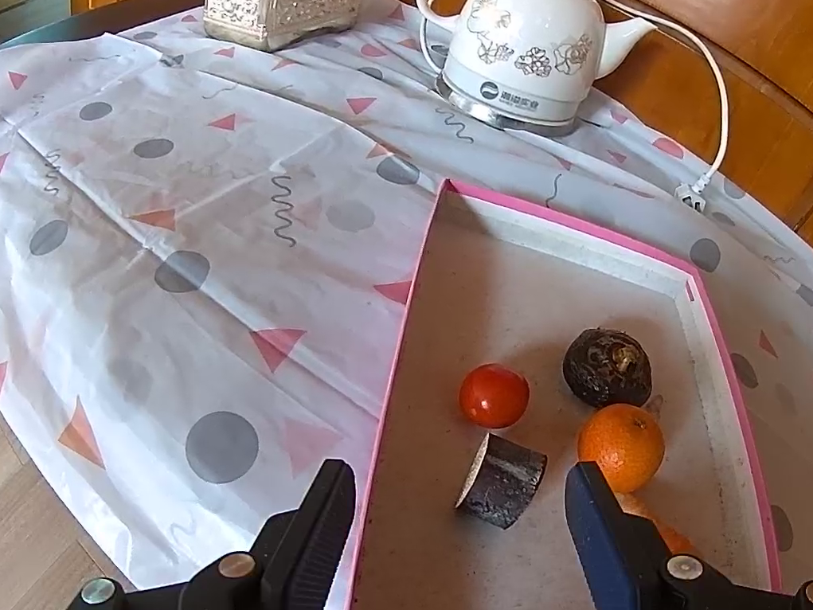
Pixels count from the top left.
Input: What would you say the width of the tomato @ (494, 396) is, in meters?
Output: 0.030 meters.
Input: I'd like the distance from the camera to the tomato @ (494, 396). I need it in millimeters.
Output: 202 millimeters.
